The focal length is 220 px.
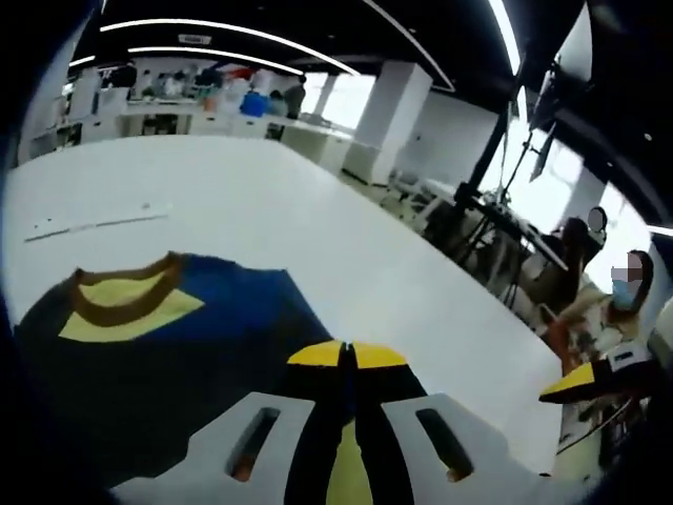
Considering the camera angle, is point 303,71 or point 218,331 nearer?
point 218,331

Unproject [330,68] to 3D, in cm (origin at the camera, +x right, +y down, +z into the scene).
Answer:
(-42.0, -486.7, 466.3)

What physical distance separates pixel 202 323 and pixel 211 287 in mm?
39

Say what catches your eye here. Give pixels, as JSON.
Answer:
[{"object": "thin pale strip", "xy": [100, 223]}, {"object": "brown collar", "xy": [121, 295]}]

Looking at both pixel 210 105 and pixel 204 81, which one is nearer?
pixel 210 105

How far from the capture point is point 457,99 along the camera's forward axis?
3507mm

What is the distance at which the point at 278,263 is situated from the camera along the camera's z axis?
23.7cm

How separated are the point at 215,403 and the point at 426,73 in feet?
16.388

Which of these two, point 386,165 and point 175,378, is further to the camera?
point 386,165

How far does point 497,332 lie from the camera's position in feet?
0.869

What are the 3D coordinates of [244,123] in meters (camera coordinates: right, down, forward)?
(-0.989, -1.204, 1.773)

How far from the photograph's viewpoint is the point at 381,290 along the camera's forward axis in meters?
0.262

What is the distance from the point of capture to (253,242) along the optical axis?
251 mm

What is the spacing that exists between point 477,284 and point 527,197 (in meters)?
4.050

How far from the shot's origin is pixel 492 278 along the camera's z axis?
1572 mm

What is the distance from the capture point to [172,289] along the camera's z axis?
0.145 m

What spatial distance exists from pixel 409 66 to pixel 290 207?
14.581 feet

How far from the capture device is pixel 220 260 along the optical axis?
194mm
